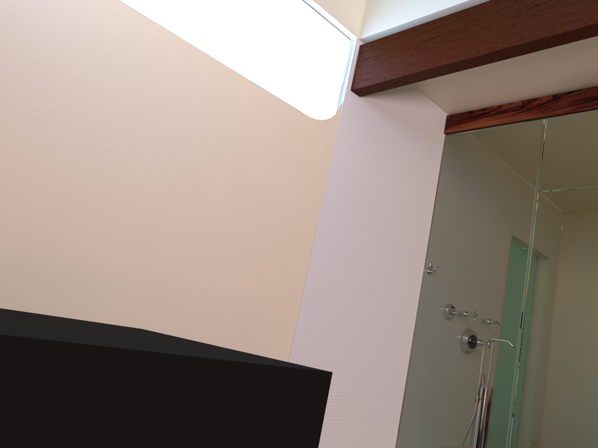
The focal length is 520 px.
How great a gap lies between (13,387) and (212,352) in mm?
424

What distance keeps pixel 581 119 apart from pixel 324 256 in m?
1.72

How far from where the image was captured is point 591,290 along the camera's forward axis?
8.79 ft

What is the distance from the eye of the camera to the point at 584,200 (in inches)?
112

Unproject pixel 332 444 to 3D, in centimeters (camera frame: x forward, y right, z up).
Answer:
(280, 18, -108)

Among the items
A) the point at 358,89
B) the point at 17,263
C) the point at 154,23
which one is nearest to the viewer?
the point at 17,263

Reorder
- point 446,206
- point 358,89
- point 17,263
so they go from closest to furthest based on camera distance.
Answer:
1. point 17,263
2. point 358,89
3. point 446,206

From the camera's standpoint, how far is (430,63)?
2556mm

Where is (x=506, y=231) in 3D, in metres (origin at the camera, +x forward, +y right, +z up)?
(3.09, 1.24, 0.08)

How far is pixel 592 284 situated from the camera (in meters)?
2.69

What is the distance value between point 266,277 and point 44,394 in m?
1.76

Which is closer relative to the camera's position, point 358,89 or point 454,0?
point 454,0

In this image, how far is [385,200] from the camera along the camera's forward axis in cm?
311

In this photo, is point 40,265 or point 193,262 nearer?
point 40,265

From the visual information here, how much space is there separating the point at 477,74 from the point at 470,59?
2.52 ft

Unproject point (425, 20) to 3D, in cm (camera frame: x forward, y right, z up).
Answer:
(272, 66, 118)

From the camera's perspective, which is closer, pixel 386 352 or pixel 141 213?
pixel 141 213

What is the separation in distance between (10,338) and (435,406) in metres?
2.85

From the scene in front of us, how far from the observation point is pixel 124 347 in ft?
2.51

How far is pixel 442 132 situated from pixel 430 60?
1107 millimetres

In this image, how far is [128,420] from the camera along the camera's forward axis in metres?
0.76

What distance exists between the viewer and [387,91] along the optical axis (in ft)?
10.3

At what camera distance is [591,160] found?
9.46 ft
